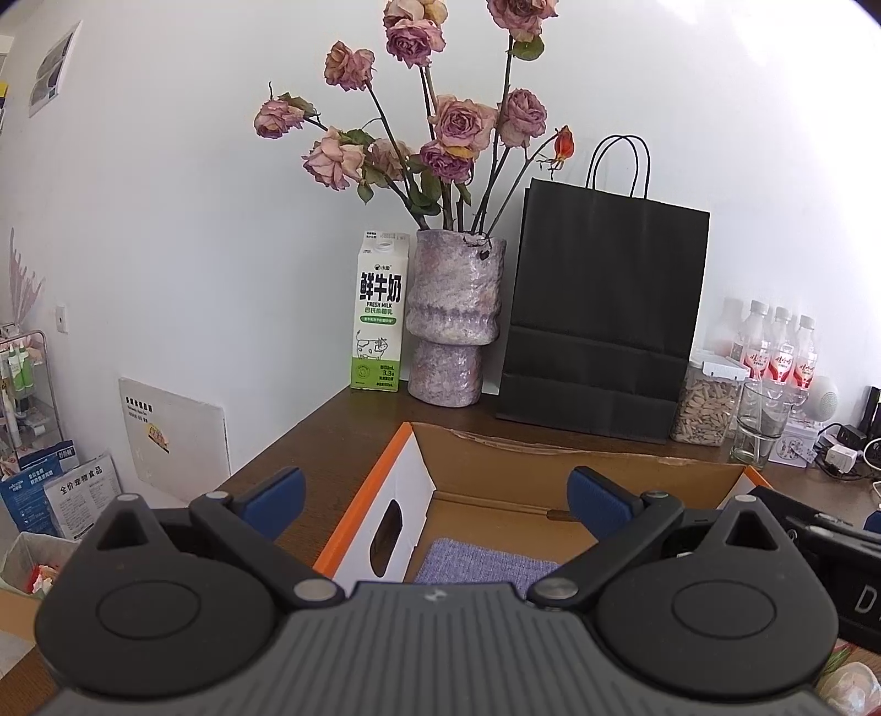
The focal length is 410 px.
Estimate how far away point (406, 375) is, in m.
0.64
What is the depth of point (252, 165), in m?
0.67
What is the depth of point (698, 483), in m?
0.32
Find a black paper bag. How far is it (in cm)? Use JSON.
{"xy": [599, 319], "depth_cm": 50.7}
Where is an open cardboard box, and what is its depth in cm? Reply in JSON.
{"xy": [550, 457], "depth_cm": 33.3}
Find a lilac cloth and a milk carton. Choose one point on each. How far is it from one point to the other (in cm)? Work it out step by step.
Lilac cloth: at (485, 561), depth ≈ 27.5 cm
Milk carton: at (380, 314), depth ≈ 58.4 cm
Difference in the image plane ≈ 24.7 cm
Depth difference = 58.4 − 27.5 = 30.9 cm
Total distance = √(difference in the image plane² + depth difference²) = √(24.7² + 30.9²) = 39.6 cm
